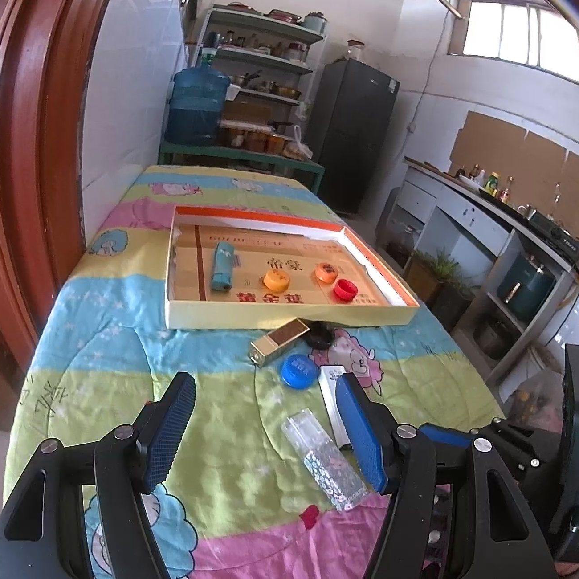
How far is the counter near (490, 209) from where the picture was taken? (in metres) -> 0.880 metres
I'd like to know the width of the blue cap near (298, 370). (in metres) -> 0.032 metres
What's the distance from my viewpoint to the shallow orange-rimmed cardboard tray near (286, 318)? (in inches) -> 10.3 inches
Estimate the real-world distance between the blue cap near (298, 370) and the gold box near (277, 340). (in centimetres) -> 3.2 centimetres
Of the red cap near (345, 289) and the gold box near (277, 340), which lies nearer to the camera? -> the gold box
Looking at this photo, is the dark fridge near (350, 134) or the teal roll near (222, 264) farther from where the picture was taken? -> the dark fridge
